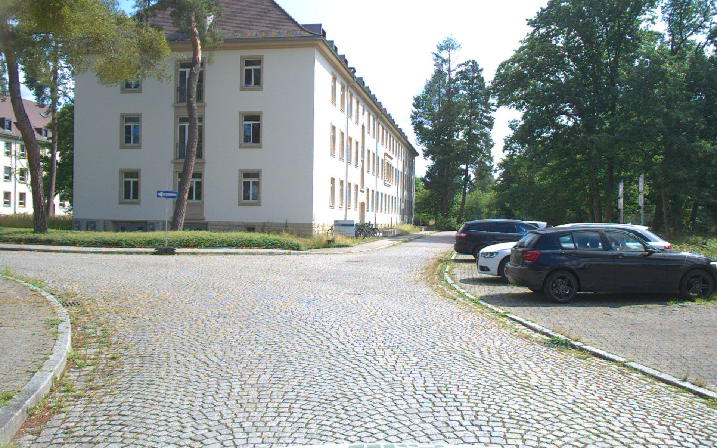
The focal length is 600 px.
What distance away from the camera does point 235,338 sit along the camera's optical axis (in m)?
7.61

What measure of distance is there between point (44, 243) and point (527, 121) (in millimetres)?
41954

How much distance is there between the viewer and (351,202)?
164 ft

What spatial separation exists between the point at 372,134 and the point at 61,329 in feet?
178

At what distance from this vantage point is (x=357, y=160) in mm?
52541

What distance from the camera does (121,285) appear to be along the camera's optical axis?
44.7 feet

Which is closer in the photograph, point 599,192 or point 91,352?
point 91,352

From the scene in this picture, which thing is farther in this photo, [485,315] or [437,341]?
[485,315]

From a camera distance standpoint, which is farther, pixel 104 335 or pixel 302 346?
pixel 104 335

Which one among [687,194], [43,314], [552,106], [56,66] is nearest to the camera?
[43,314]

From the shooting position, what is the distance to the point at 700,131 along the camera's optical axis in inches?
1929

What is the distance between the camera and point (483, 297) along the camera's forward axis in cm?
1238

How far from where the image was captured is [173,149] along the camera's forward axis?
39.6m

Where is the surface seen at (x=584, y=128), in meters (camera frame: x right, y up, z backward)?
(22.84, 9.11, -62.48)

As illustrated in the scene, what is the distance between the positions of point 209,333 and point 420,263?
13495 mm

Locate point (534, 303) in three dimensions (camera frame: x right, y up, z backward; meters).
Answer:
(3.30, -1.54, -11.67)

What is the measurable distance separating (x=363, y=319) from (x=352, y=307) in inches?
48.8

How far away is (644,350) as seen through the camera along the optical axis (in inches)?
303

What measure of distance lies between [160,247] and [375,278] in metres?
14.3

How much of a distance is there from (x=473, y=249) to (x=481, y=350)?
16.5 metres

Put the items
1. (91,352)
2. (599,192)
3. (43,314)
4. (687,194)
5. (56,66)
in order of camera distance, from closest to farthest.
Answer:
(91,352) < (43,314) < (56,66) < (687,194) < (599,192)

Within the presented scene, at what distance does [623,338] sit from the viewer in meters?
8.45

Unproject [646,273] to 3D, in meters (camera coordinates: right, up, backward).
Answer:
(5.62, -1.00, -11.99)
